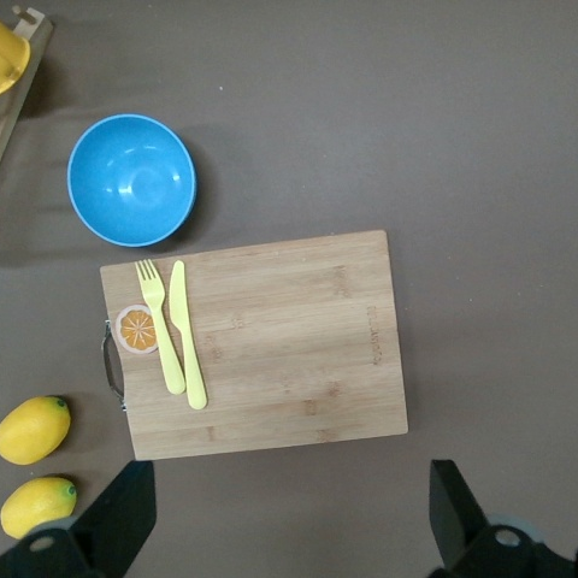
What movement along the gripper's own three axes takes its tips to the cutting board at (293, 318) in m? Left 0.024 metres / up 0.003 metres / forward 0.366 metres.
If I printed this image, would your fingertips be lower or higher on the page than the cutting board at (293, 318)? Lower.
